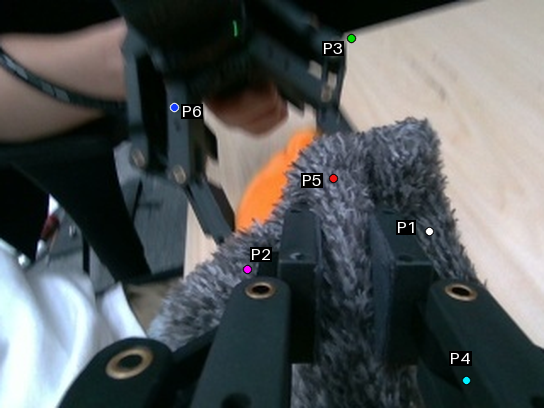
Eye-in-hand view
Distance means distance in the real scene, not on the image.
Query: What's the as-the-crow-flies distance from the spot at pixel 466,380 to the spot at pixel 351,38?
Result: around 51.2 cm
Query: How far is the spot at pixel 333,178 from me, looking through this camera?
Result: around 10.3 cm
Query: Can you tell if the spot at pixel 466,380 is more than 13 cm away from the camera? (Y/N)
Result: N
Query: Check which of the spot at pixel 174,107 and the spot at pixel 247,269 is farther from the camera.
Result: the spot at pixel 174,107
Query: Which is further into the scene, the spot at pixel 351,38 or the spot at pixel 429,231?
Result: the spot at pixel 351,38
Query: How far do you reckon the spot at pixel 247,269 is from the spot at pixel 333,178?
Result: around 3.5 cm
